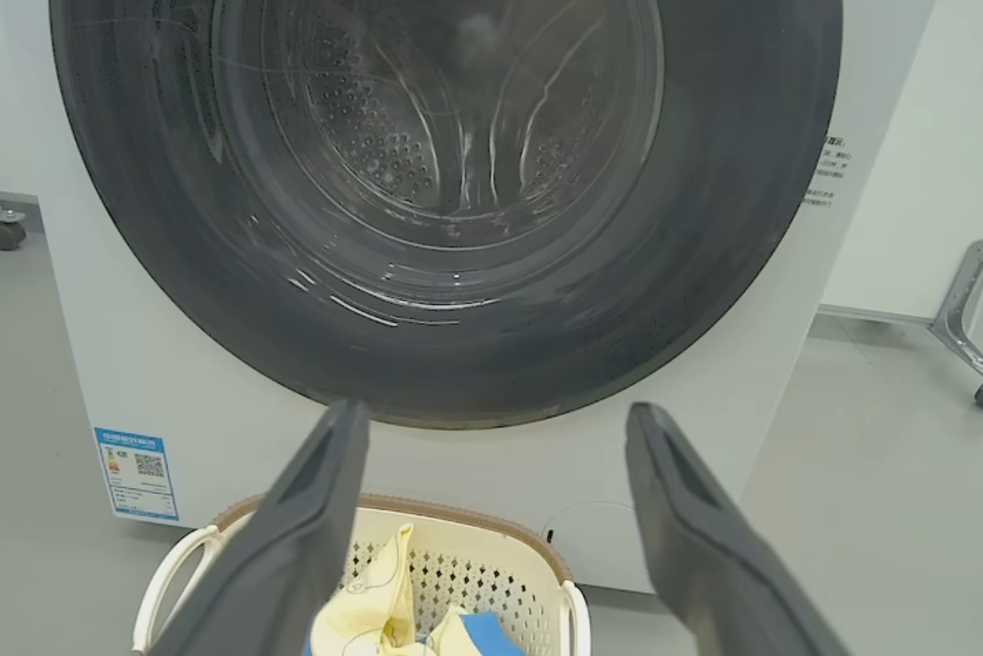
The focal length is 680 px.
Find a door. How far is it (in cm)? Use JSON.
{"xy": [439, 118], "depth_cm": 49.6}
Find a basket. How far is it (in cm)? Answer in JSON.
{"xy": [562, 655], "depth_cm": 47.4}
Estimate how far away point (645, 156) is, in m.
0.452
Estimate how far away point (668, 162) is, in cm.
43.9
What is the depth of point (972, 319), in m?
1.268
